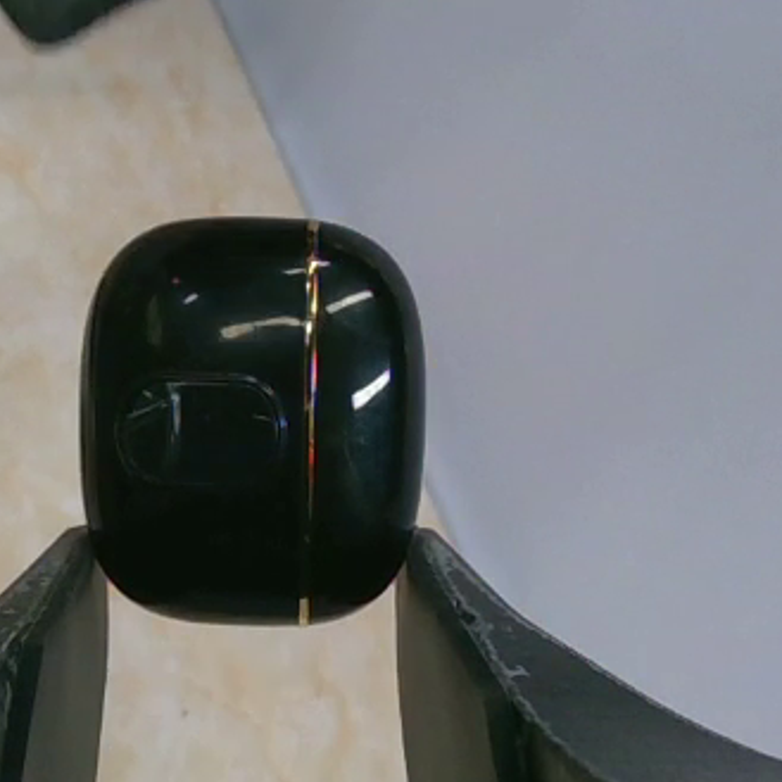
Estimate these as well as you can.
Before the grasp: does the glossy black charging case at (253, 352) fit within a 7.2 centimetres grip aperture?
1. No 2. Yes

2.

